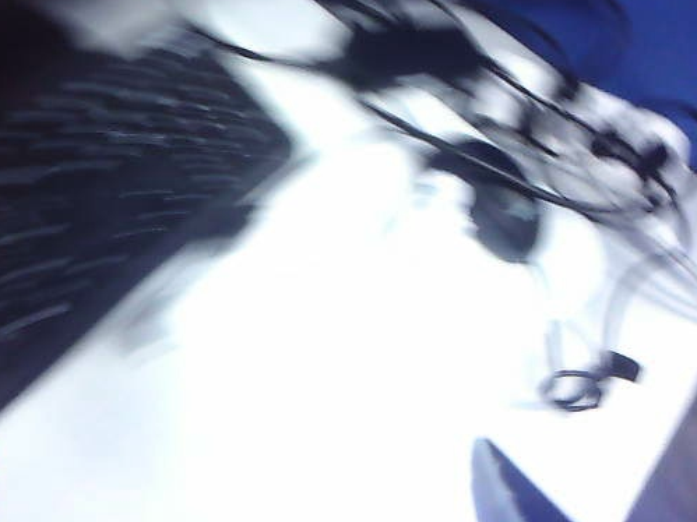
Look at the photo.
Prompt: From the tips of the fingers, how far forward along the approach axis is the keyboard at column 11, row 217?
Response: About 24.0 centimeters

Prompt: What lateral offset separates the keyboard at column 11, row 217 from the gripper's fingertips?
Response: Left by 14.8 centimeters

